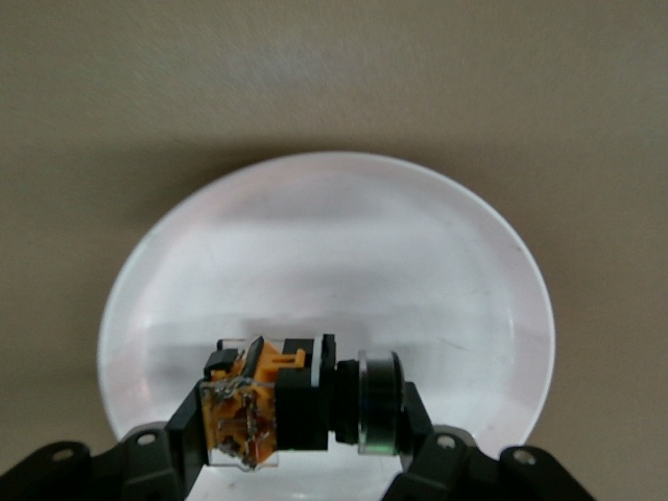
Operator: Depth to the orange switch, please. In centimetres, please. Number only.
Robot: 12.3
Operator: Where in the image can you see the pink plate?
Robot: (324,252)
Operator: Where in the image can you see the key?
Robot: key not visible
